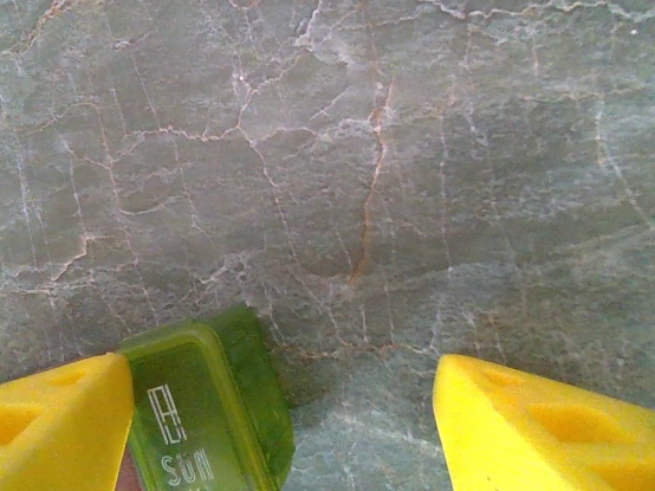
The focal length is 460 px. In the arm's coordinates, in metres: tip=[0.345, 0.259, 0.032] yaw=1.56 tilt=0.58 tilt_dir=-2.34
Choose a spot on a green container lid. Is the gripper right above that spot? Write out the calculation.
Green container lid: at (212, 426)
Going straight down, the gripper lands at: (307, 354)
Gap right in the image: about -0.011 m
Gap up in the image: about -0.007 m
Image right, in the arm's axes = (cos(yaw), sin(yaw)) = (cos(1.56), sin(1.56)) = (0.011, 1.000)
Image up, in the arm's axes = (-sin(yaw), cos(yaw)) = (-1.000, 0.011)
Move = gap right * image right + gap up * image up = -0.011 * (0.011, 1.000) + (-0.007) * (-1.000, 0.011) = (0.007, -0.011) m
Goal = tip + move = (0.345, 0.259) + (0.007, -0.011) = (0.352, 0.248) m
Length of the move = sqrt(0.007^2 + (-0.011)^2) = 0.013 m
Lined up (within 0.02 m)? 0.013 < 0.02, so yes
